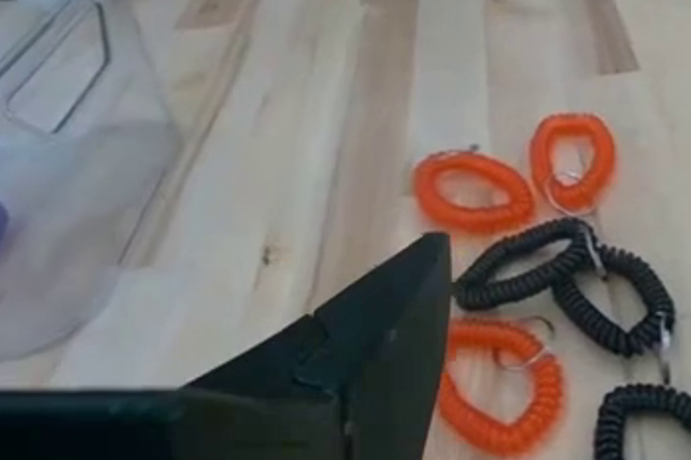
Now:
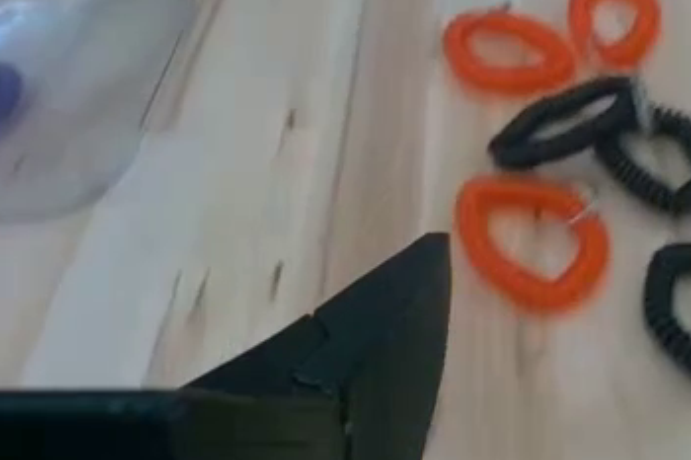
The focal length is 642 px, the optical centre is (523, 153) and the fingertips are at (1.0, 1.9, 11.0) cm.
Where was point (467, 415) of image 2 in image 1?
out of view
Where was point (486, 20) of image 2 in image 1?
[454, 161]
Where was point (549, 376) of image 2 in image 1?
out of view
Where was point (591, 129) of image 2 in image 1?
[549, 269]
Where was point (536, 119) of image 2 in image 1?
[497, 259]
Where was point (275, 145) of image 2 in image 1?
[250, 281]
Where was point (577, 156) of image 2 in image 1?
[535, 297]
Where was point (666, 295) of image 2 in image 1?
[617, 439]
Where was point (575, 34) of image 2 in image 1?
[536, 175]
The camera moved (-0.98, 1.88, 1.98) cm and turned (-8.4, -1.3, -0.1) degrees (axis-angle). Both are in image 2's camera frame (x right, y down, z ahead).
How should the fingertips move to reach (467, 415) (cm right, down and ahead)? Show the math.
Same point in image 1: out of view, so can't triangulate
Depth by eye ≈ 19.2 cm
Right of the camera = (x - centre x) × depth / focal length = (467 - 523) × 19.2 / 642 = -1.7 cm
Down from the camera = (y - centre y) × depth / focal length = (415 - 153) × 19.2 / 642 = 7.8 cm
Offset = (right, down, depth) - fingertips = (-1.7, 7.8, 19.2) - (1.0, 1.9, 11.0) = (-2.7, 5.9, 8.2) cm
Would the fingertips close on that exact spot? no
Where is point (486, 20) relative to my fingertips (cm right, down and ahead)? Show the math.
Same point in image 1: (454, 161)
Lens distortion: small
With the camera's turn undone = (454, 161) rotated by (8.4, 1.3, 0.1) degrees = (468, 66)
Shift in y = 66 - 20 = 46 px
Pixels from centre = 66 - 153 = -87 px
Depth = (focal length × move down - pixels from centre × move ahead) / shift = (642 × 1.88 - (-87) × 1.98) / 46 = (1206.96 - (-172.26)) / 46 = 1379.22 / 46 = 30.0 cm
Right of the camera = (x - centre x) × depth / focal length = (486 - 523) × 30.0 / 642 = -1.7 cm
Down from the camera = (y - centre y) × depth / focal length = (20 - 153) × 30.0 / 642 = -6.2 cm
Offset = (right, down, depth) - fingertips = (-1.7, -6.2, 30.0) - (1.0, 1.9, 11.0) = (-2.7, -8.1, 19.0) cm
Would the fingertips close on that exact spot? no
